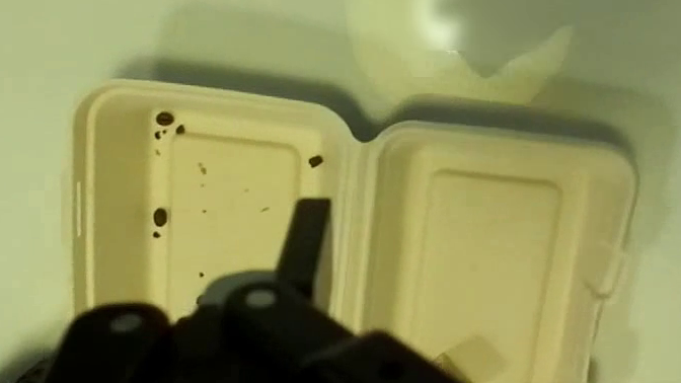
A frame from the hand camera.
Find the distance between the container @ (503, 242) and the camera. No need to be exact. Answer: 44cm
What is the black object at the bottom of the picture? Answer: It is a robot gripper.
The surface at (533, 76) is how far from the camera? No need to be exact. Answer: 41cm
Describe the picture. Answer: An open, cream-colored clamshell takeout box with small dark bits in its left half sits on a pale surface, with a black gripper in front of it.
